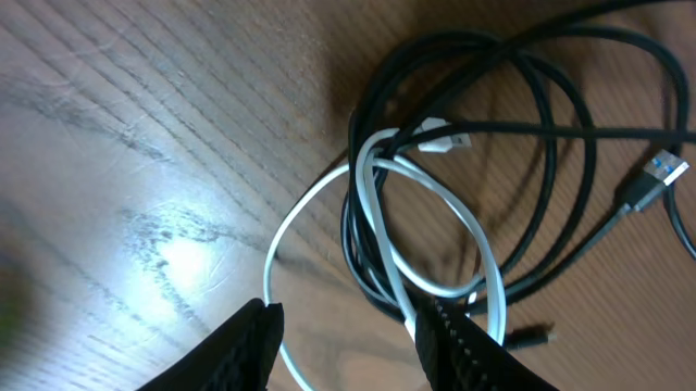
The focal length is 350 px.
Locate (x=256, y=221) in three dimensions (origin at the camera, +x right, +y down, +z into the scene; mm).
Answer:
(-43, 11, 160)

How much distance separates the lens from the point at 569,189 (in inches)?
7.07

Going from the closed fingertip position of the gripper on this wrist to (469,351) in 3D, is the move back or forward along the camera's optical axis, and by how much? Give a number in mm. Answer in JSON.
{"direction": "back", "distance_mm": 29}

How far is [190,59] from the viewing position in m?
0.13

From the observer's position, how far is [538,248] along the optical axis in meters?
0.19

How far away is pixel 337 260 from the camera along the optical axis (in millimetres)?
175

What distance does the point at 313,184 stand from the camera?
158mm

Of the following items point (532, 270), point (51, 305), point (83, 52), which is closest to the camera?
point (83, 52)

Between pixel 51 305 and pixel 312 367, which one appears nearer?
pixel 51 305

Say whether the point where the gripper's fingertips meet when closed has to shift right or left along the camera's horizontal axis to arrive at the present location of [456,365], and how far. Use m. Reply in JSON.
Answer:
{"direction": "right", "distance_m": 0.020}

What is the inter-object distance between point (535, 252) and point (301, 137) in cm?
14.1

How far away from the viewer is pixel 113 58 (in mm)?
127

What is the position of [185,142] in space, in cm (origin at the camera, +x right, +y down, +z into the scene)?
(-6.7, -2.2, 14.2)

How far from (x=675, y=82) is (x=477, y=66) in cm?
10.3

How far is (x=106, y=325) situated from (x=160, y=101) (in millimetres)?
114

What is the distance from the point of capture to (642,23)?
0.15 metres

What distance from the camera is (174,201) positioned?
15.1cm

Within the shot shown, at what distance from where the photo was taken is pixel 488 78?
5.95 inches

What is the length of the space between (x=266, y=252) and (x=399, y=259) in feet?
0.21

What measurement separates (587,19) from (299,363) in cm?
21.8

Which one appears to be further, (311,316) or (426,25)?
(311,316)

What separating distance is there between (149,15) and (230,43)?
0.03m

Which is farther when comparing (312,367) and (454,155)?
(312,367)

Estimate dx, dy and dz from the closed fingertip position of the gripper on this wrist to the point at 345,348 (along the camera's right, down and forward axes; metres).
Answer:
(-0.002, 0.052, 0.103)

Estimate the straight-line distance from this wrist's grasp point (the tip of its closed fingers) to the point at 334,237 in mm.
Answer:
76

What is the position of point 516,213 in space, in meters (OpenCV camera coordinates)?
(0.085, 0.009, 0.180)

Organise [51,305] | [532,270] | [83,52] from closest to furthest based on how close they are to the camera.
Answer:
[83,52] → [51,305] → [532,270]
